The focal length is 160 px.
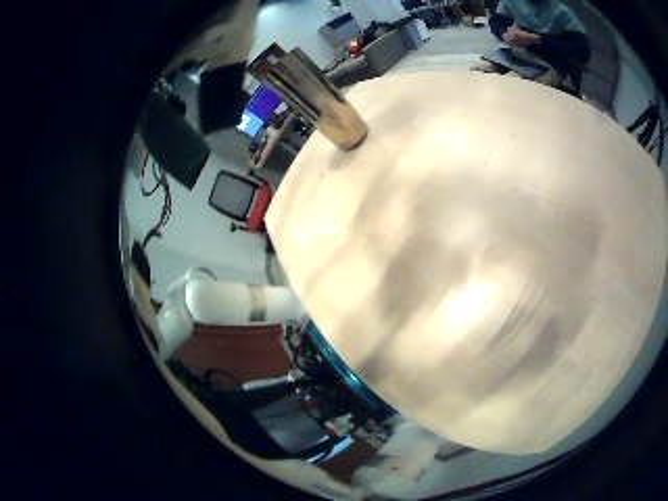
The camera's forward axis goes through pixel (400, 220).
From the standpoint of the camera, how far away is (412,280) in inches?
9.00

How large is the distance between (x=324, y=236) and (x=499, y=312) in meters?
0.360

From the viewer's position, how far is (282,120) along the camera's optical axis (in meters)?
0.942

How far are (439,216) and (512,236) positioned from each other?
4.43 inches

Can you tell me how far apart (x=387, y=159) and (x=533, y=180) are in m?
0.279

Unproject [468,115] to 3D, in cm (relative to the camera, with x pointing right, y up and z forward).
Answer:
(14.2, 22.1, 27.5)

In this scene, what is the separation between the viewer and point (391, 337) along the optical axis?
21.2cm

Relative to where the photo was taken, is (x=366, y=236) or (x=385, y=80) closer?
(x=366, y=236)

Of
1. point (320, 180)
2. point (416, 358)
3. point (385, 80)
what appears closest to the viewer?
point (416, 358)

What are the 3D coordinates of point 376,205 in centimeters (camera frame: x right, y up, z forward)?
(-4.7, 2.9, 29.9)

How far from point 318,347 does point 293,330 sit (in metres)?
0.099

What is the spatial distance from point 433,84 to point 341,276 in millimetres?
550

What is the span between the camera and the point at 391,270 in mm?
248

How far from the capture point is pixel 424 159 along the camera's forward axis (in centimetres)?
28.6

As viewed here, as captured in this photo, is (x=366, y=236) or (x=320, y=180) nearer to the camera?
(x=366, y=236)

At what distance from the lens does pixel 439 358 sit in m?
0.175

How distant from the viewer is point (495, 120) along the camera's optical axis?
247mm

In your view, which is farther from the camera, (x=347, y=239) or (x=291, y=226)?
(x=291, y=226)

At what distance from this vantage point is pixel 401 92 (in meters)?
0.397

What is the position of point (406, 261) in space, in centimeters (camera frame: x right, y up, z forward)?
(0.7, -6.5, 24.2)

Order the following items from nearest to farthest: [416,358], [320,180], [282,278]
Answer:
[416,358], [320,180], [282,278]

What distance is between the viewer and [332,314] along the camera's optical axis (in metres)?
0.267

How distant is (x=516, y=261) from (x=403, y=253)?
16.7 cm
